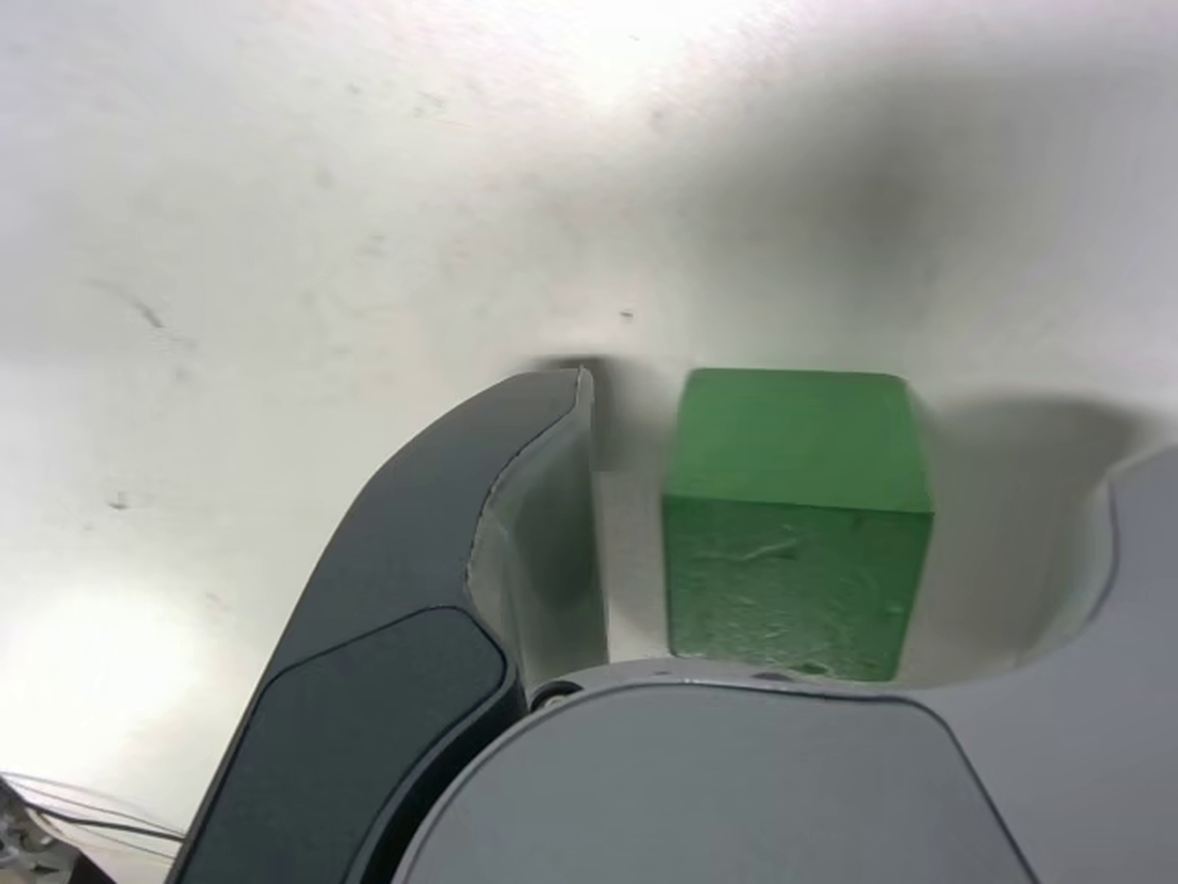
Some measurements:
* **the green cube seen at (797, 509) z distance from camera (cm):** 10.6
